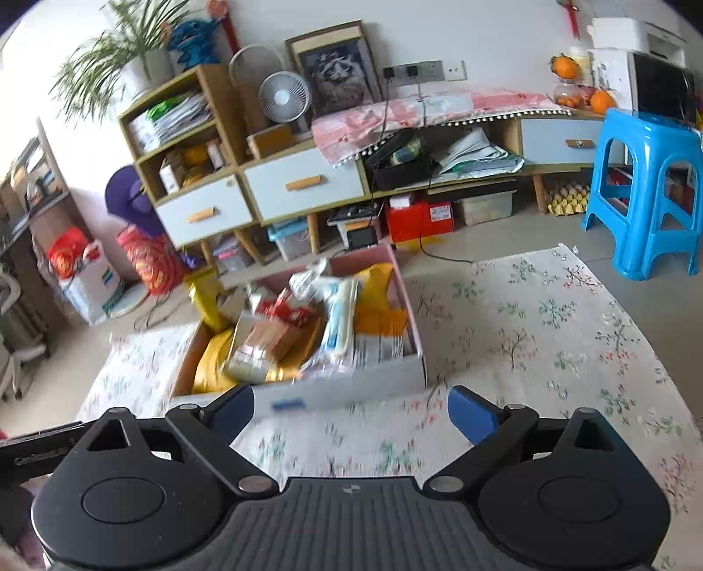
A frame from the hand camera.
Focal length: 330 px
the depth at the spot at pixel column 558, row 475 in mm? 51
Not the pixel distance, the real one: how far is the spot at pixel column 471, row 285 from the spot at pixel column 208, row 223 in mm? 1016
What's the camera depth reading for the spot at pixel column 338, row 112 in mm? 1054
What's farther from the viewpoint: the spot at pixel column 500, row 263 or the spot at pixel column 208, row 223? spot at pixel column 208, row 223
depth from camera for the spot at pixel column 471, row 285
Answer in mm. 374
Estimate the distance that separates the spot at pixel column 148, row 280 and the spot at pixel column 93, row 326. Answer in mm. 526
Say how far the spot at pixel column 500, row 263 is from the spot at pixel column 338, row 112. Answer in mm. 977
